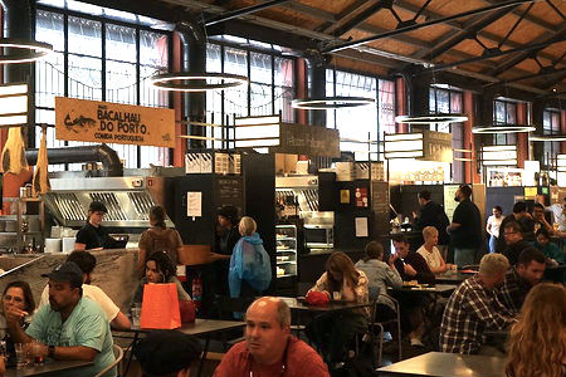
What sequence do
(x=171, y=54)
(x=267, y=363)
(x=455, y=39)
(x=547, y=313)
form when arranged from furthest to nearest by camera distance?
(x=455, y=39)
(x=171, y=54)
(x=547, y=313)
(x=267, y=363)

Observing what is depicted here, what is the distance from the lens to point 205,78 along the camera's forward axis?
13056 millimetres

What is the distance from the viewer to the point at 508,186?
2322 centimetres

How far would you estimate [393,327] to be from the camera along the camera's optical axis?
36.1 feet

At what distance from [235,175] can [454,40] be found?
12.2 meters

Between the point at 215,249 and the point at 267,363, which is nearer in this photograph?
the point at 267,363

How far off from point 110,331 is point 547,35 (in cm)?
2147

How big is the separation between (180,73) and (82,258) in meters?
6.09

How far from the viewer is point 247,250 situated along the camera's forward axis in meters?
10.1

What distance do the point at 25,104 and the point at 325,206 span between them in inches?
229

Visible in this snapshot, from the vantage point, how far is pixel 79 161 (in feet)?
46.5

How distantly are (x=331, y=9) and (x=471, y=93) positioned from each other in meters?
9.89

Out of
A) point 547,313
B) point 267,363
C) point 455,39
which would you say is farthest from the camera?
point 455,39

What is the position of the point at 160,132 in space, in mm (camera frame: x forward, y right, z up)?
(13056, -1643, 749)

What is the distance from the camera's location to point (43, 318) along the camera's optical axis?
18.8 ft

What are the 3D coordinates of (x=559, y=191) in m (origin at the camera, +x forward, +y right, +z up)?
(26.44, 7.08, -0.05)

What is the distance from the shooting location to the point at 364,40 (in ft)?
63.3

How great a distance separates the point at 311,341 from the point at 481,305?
2912mm

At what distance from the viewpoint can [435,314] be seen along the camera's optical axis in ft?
36.7

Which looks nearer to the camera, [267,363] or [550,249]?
[267,363]

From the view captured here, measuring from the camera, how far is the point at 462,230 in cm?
1374

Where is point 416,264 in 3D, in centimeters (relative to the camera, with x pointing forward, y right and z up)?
(1094, 143, -82)

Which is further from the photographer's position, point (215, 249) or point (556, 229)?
point (556, 229)
